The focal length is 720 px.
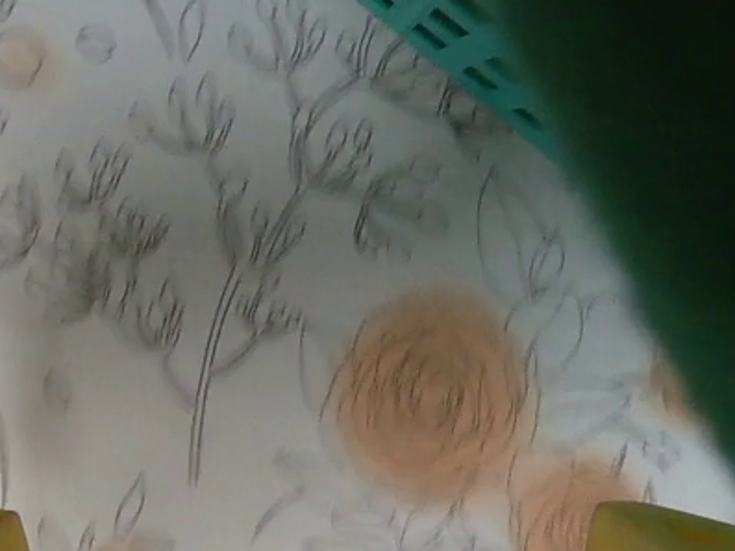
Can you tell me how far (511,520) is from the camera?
5.59 inches

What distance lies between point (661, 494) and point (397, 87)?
96mm

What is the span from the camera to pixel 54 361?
12.1 centimetres

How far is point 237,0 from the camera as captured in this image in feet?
0.42

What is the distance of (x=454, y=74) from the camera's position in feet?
0.45

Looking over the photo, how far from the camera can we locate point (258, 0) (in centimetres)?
13.1

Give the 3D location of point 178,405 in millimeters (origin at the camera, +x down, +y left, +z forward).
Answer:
(23, 34, 127)

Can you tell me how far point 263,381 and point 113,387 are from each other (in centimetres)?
2.7

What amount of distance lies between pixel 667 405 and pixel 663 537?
0.240 feet

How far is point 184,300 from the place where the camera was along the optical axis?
0.13m

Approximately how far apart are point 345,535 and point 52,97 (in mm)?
96

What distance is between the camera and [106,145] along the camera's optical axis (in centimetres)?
12.4

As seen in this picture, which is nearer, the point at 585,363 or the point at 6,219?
the point at 6,219

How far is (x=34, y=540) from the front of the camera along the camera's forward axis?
120 millimetres

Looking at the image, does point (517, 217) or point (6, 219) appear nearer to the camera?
point (6, 219)

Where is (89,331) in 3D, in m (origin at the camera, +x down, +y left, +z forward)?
(0.010, 0.049, 0.123)

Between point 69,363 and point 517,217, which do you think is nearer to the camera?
point 69,363

